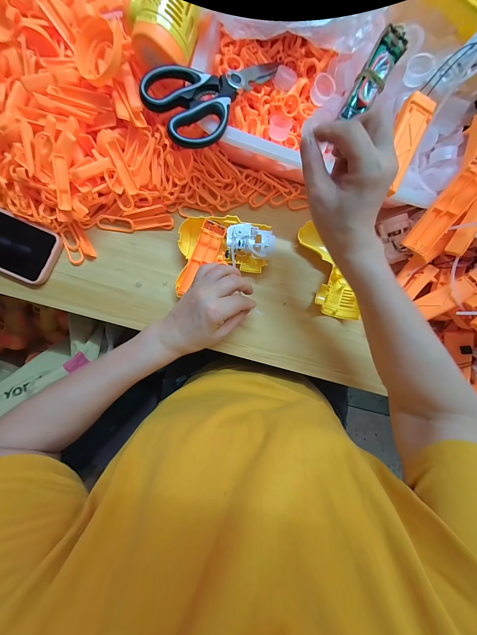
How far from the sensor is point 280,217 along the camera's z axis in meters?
0.365

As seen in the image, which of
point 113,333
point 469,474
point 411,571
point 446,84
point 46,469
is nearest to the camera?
point 411,571

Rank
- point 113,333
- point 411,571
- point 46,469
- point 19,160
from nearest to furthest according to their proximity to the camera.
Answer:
1. point 411,571
2. point 46,469
3. point 19,160
4. point 113,333

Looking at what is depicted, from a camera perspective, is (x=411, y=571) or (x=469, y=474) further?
(x=469, y=474)

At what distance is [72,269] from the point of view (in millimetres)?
342

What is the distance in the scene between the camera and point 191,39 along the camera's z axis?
10.05 inches

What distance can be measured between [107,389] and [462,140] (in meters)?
0.531

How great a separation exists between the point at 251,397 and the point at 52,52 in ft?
1.588

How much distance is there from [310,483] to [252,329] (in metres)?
0.208

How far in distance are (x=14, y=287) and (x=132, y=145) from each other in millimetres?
261

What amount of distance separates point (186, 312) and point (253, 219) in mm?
197

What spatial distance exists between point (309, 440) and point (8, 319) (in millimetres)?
804

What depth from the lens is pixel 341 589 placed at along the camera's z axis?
0.143 m

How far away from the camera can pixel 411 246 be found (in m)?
0.303

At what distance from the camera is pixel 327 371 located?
0.376 metres

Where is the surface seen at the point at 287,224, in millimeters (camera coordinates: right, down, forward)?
(79, -149, 367)

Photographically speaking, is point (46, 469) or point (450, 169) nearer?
point (46, 469)

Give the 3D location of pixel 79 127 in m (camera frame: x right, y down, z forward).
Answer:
(-0.199, -0.239, 0.288)

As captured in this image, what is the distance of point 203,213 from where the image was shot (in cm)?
35.7

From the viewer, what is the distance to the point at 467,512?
171mm

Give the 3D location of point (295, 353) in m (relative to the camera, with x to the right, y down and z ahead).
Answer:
(0.093, 0.058, 0.375)

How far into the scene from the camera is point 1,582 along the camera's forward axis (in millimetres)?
134

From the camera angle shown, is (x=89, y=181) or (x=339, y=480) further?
(x=89, y=181)
